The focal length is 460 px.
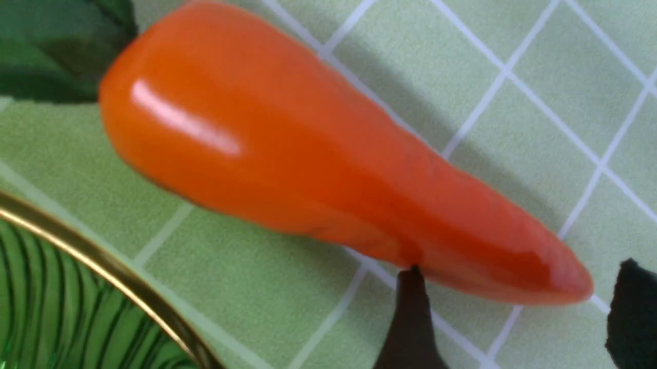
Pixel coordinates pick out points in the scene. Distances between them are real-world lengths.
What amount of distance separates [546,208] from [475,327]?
0.05m

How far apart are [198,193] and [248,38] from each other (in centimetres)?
3.2

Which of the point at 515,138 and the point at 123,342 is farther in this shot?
the point at 515,138

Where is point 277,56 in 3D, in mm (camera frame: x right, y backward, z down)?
(-12, -93, -27)

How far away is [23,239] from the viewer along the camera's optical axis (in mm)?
89

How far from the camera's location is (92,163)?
11.7 cm

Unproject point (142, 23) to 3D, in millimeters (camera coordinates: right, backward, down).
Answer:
(-52, -123, -45)

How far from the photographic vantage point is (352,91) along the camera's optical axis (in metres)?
0.10

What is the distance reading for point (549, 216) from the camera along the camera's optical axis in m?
0.15

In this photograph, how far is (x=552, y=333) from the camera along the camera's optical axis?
0.15 m

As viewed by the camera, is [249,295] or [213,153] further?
[249,295]

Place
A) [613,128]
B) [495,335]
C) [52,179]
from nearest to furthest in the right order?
[52,179], [495,335], [613,128]

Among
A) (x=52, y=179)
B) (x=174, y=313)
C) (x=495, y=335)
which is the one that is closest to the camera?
(x=174, y=313)

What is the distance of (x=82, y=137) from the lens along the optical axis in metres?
0.12

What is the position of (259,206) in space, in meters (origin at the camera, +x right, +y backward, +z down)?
(-0.016, -0.093, 0.003)

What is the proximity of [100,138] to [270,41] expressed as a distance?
0.06m

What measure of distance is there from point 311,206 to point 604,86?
0.13 meters

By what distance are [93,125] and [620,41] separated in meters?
0.18

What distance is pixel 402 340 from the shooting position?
0.09 m

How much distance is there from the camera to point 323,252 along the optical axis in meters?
0.13

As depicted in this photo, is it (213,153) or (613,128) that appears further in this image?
(613,128)

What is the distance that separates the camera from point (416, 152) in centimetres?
10.8

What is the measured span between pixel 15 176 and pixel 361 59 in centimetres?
9.7
